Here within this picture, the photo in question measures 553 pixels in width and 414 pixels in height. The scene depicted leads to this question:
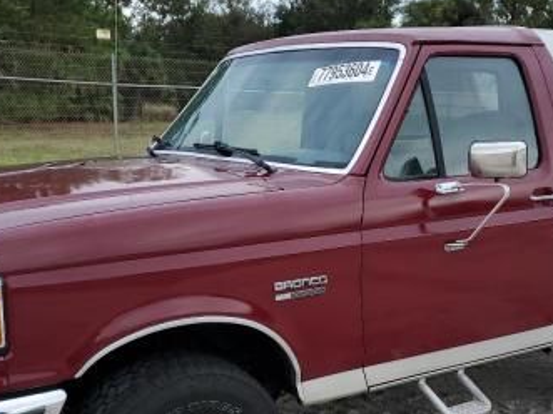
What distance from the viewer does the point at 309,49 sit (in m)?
4.29

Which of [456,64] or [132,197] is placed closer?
[132,197]

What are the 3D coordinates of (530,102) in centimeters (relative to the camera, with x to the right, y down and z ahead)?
(121, -49, 425)

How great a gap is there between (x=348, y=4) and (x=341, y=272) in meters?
51.6

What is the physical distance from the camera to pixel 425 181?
375 centimetres

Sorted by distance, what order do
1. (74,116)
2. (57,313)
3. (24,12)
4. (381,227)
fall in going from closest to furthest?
(57,313), (381,227), (74,116), (24,12)

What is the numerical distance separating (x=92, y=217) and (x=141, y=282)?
271mm

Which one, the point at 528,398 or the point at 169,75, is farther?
the point at 169,75

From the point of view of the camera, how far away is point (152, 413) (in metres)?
3.03

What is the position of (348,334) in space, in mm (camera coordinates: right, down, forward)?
(287, 510, 3517)

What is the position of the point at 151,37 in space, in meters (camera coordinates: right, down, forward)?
(-5.68, -7.66, 41.33)

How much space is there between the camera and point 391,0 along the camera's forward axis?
55.1 metres

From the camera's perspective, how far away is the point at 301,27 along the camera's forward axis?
173ft

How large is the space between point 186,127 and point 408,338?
5.71ft

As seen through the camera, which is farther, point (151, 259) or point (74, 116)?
point (74, 116)

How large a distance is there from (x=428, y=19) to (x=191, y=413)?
190ft

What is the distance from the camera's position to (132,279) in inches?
118

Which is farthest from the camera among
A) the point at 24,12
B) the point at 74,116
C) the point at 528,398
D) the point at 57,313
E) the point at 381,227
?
the point at 24,12

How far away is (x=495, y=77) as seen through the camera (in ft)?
13.8

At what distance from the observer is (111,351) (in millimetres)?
3017

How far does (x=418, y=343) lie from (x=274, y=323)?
2.54ft

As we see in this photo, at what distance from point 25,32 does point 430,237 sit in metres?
24.0

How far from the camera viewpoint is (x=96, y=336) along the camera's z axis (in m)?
2.95
